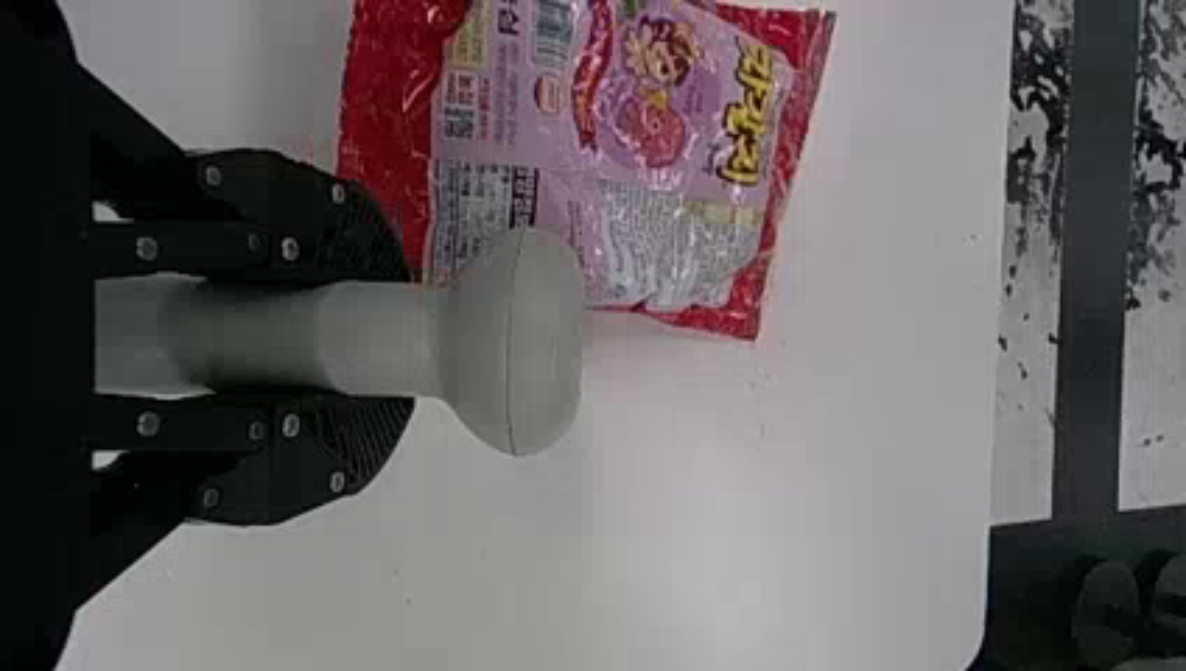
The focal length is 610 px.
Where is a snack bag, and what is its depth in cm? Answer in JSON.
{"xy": [611, 113], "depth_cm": 25.3}
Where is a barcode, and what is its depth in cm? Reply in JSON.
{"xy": [549, 48], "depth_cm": 23.3}
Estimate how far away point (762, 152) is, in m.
0.297
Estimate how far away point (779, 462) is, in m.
0.370
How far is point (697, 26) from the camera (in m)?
0.269
